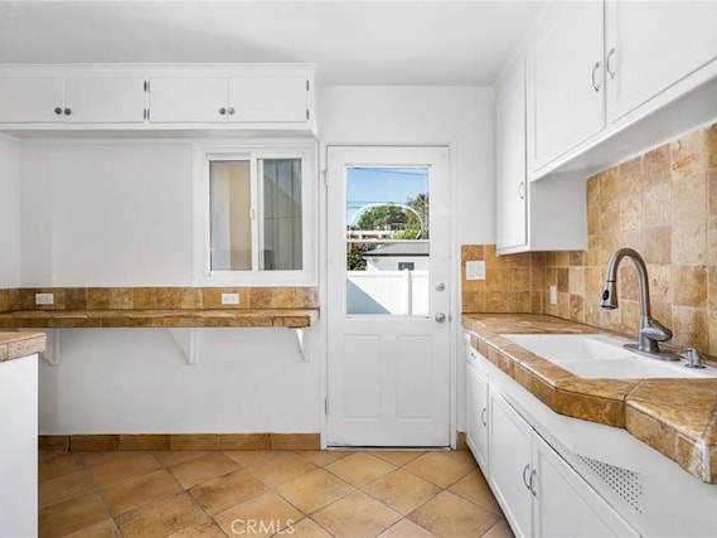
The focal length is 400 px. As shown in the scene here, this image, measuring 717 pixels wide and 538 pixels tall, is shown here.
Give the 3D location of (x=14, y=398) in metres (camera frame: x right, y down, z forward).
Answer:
(-1.24, 0.47, 1.50)

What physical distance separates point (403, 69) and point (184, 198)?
1651 mm

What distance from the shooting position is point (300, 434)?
2.69m

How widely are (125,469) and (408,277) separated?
210 centimetres

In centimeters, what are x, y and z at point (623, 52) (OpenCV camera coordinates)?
(84, -68, 122)

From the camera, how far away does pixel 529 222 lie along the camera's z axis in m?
2.08

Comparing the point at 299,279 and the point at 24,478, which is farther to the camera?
the point at 299,279

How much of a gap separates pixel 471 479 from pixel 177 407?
6.38 feet

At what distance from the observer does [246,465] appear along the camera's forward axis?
2.47 m

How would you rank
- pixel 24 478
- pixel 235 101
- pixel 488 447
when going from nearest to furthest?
1. pixel 24 478
2. pixel 488 447
3. pixel 235 101

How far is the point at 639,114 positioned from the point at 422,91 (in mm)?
1706

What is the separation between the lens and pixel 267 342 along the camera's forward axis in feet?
8.89

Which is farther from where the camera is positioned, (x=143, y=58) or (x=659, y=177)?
(x=143, y=58)

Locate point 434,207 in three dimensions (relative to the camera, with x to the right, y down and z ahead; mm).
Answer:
(512, -415, 2660)

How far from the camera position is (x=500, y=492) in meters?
1.81

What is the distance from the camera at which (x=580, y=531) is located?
1.10 meters

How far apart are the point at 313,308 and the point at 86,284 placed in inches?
60.0

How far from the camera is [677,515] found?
2.49 feet

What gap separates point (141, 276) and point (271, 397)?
46.9 inches

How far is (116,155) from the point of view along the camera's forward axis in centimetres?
274

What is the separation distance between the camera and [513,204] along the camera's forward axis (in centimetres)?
230

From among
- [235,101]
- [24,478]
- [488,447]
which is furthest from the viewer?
[235,101]

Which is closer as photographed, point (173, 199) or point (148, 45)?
point (148, 45)
